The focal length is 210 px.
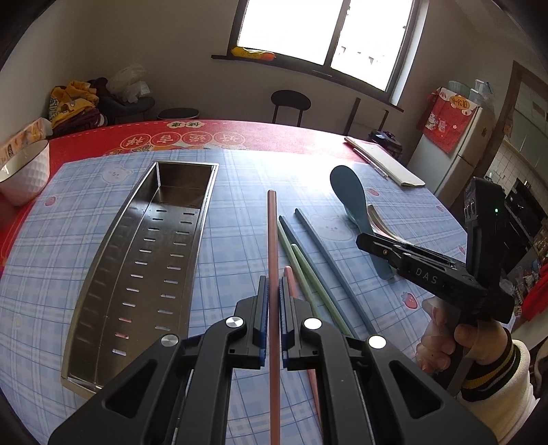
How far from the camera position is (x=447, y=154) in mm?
1214

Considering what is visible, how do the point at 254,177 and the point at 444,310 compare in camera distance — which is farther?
the point at 254,177

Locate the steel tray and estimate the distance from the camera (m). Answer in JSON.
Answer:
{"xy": [103, 274], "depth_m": 0.138}

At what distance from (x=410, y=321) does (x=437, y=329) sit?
64mm

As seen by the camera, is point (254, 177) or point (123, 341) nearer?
point (123, 341)

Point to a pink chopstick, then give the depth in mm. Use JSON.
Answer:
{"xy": [272, 246], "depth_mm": 139}

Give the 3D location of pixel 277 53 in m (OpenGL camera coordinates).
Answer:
(0.036, 1.117, -1.011)

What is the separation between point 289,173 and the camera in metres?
0.374

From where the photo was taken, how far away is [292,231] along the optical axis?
0.841ft

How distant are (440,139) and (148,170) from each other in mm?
1985

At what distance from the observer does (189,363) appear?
0.066 m

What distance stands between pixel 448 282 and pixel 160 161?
0.341m

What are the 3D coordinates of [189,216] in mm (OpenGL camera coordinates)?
(-101, 14, -245)

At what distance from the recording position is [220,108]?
42.94 inches

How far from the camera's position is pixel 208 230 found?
238 mm

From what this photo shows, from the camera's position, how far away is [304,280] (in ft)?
0.690

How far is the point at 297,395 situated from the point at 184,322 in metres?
0.108

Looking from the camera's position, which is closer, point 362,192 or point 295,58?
point 362,192

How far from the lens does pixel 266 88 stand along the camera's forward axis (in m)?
1.077
